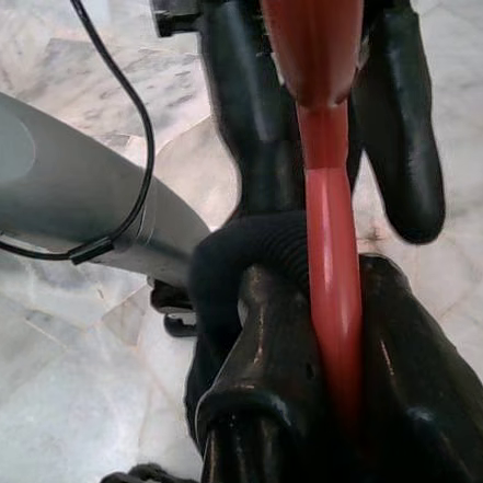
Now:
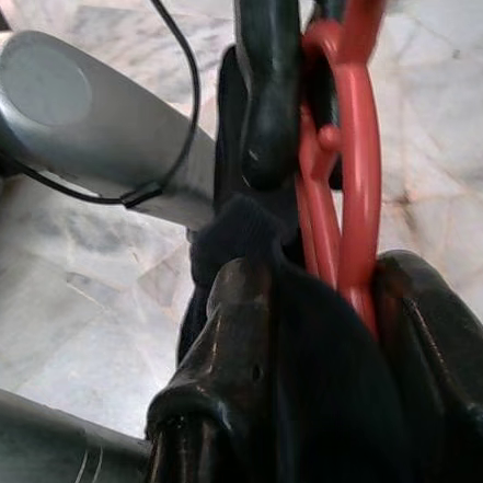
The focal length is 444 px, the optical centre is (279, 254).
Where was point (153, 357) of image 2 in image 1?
[116, 399]
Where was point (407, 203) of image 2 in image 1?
[377, 239]
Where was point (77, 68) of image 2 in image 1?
[20, 123]
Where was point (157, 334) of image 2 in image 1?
[120, 374]
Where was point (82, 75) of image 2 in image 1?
[26, 130]
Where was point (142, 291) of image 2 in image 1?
[107, 330]
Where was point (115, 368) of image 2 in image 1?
[75, 412]
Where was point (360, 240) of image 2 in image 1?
moved
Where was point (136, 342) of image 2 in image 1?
[98, 383]
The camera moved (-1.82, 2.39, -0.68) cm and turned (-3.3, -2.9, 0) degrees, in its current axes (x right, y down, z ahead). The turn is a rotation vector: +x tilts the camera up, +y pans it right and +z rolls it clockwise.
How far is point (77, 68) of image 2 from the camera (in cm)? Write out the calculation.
In image 1: (20, 123)
Lens distortion: small
Corrected for the turn = (20, 123) rotated by (3.3, 2.9, 0) degrees = (45, 99)
Disparity in x = 45 - 77 = -32 px
Pixels from centre = 45 - 279 = -234 px
Depth = (focal length * move right - pixels from centre * move ahead) / disparity = (444 * (-1.82) - (-234) * (-0.68)) / (-32) = (-808.08 - 159.12) / (-32) = -967.2 / (-32) = 30.2 cm
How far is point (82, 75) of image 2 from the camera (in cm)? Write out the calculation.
In image 1: (26, 130)
Lens distortion: small
Corrected for the turn = (26, 130) rotated by (3.3, 2.9, 0) degrees = (51, 106)
Disparity in x = 51 - 82 = -31 px
Pixels from centre = 51 - 279 = -228 px
Depth = (focal length * move right - pixels from centre * move ahead) / disparity = (444 * (-1.82) - (-228) * (-0.68)) / (-31) = (-808.08 - 155.04) / (-31) = -963.12 / (-31) = 31.1 cm
